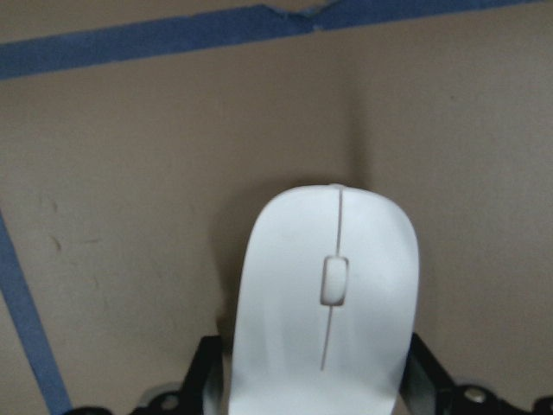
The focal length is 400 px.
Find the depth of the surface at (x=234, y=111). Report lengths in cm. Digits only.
12.8
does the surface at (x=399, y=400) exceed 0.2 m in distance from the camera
Nope
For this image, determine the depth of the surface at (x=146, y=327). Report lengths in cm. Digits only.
15.2
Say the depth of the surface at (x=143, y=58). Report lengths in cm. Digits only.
12.2
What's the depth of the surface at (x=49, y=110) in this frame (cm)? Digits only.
12.6
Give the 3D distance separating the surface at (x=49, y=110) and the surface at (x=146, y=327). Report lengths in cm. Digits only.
8.3
